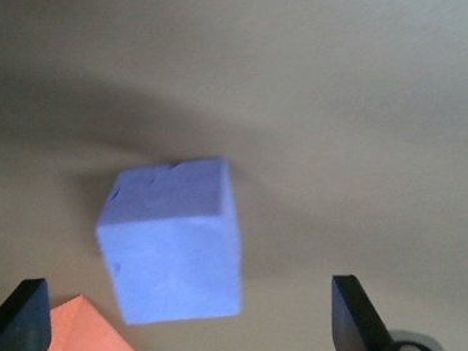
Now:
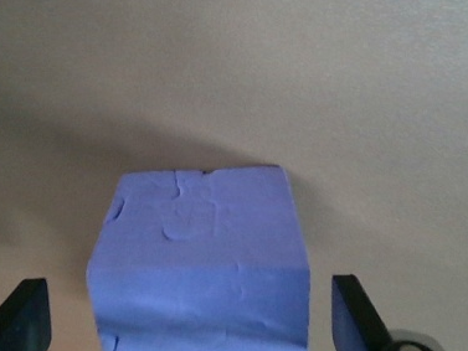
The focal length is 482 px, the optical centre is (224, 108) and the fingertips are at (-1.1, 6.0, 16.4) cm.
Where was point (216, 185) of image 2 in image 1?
[179, 173]
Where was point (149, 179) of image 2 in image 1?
[136, 172]
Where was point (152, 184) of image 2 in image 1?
[138, 175]
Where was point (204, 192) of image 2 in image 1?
[170, 178]
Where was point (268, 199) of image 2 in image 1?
[210, 179]
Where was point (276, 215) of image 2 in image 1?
[212, 187]
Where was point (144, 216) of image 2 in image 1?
[132, 195]
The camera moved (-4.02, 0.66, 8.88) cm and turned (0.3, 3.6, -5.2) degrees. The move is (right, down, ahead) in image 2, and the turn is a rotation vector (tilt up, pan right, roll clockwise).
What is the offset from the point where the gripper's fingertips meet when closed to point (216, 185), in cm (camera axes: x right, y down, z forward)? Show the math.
Same point in image 1: (179, 173)
Lens distortion: small
Corrected for the turn = (179, 173) rotated by (-0.3, -3.6, 5.2) degrees = (142, 170)
Parallax in x = 142 − 216 = -74 px
Pixels from centre = 142 − 224 = -82 px
Depth = (focal length × move right − pixels from centre × move ahead) / parallax = (482 × (-4.02) − (-82) × 8.88) / (-74) = (-1937.64 − (-728.16)) / (-74) = -1209.48 / (-74) = 16.3 cm
Right of the camera = (x − centre x) × depth / focal length = (216 − 224) × 16.3 / 482 = -0.3 cm
Down from the camera = (y − centre y) × depth / focal length = (185 − 108) × 16.3 / 482 = 2.6 cm
Offset = (right, down, depth) − fingertips = (-0.3, 2.6, 16.3) − (-1.1, 6.0, 16.4) = (0.8, -3.4, -0.1) cm
Between the fingers? no
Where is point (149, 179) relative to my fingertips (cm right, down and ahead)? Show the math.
Same point in image 1: (136, 172)
Lens distortion: small
Corrected for the turn = (136, 172) rotated by (-0.3, -3.6, 5.2) degrees = (99, 166)
Parallax in x = 99 − 149 = -50 px
Pixels from centre = 99 − 224 = -125 px
Depth = (focal length × move right − pixels from centre × move ahead) / parallax = (482 × (-4.02) − (-125) × 8.88) / (-50) = (-1937.64 − (-1110)) / (-50) = -827.64 / (-50) = 16.6 cm
Right of the camera = (x − centre x) × depth / focal length = (149 − 224) × 16.6 / 482 = -2.6 cm
Down from the camera = (y − centre y) × depth / focal length = (179 − 108) × 16.6 / 482 = 2.4 cm
Offset = (right, down, depth) − fingertips = (-2.6, 2.4, 16.6) − (-1.1, 6.0, 16.4) = (-1.5, -3.6, 0.2) cm
Between the fingers? no
